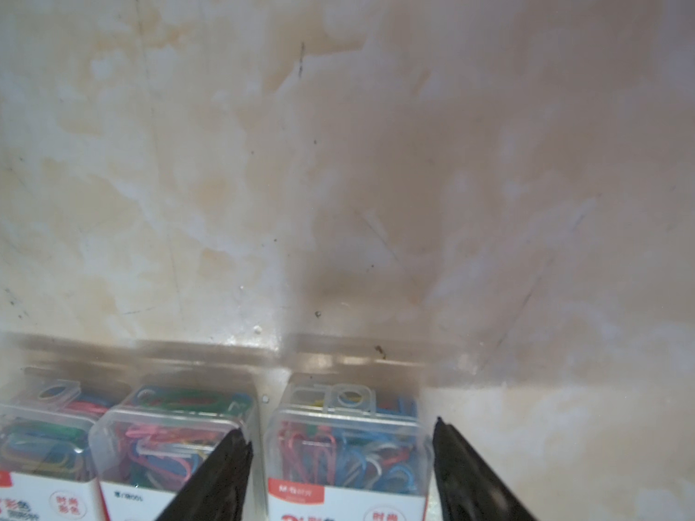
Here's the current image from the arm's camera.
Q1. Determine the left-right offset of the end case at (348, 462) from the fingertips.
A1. Around 0.2 cm right.

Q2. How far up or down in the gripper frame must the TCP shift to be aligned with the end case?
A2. 0.6 cm down in the wrist view.

